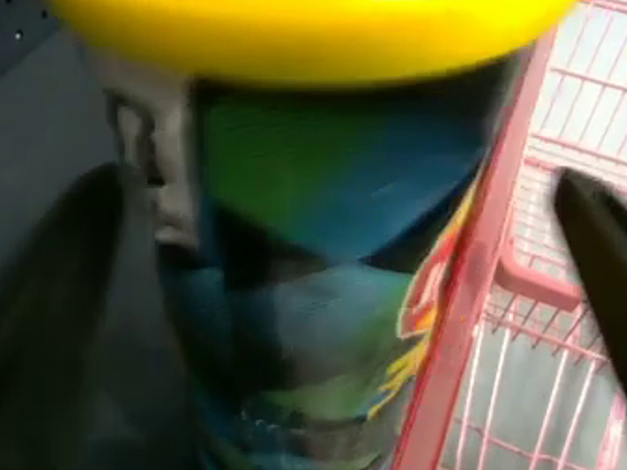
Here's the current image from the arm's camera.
Q: Let me check the distance from the spot at pixel (165,448) to the spot at pixel (111,359). (Unit: cm)
A: 4 centimetres.
Q: Estimate depth: the spot at pixel (163,392).
[A] 24 centimetres
[B] 16 centimetres
A: A
Q: Roughly how far is the spot at pixel (137,271) from the spot at pixel (28,53) in the actual scene?
[A] 5 centimetres
[B] 20 centimetres
[C] 10 centimetres
[D] 38 centimetres
A: B
